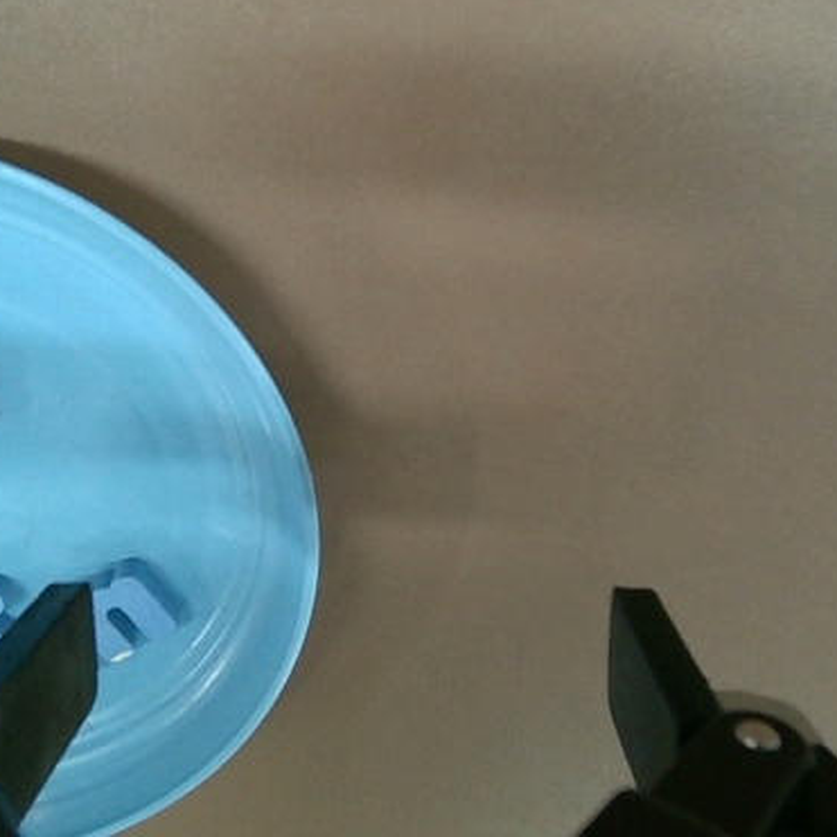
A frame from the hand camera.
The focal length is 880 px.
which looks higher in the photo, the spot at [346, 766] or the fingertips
the fingertips

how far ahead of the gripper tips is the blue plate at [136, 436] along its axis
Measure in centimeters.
7

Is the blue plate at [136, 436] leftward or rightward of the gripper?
left

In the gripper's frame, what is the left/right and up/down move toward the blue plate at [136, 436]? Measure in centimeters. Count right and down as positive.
(-6, -2)

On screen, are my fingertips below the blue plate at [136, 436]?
yes

